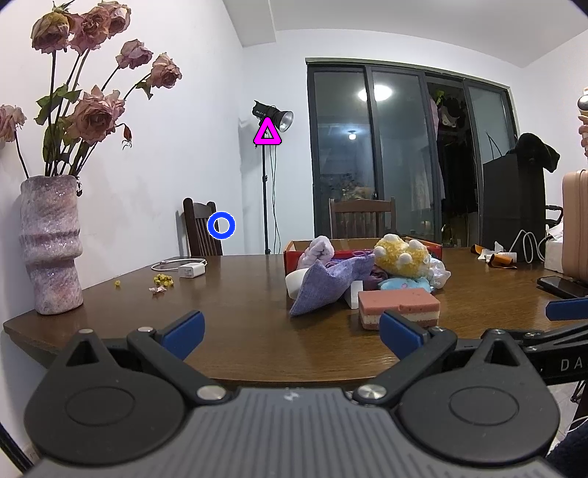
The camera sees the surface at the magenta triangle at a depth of 2.10 m.
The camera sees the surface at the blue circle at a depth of 1.69 m.
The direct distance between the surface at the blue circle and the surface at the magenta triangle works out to 0.94 m.
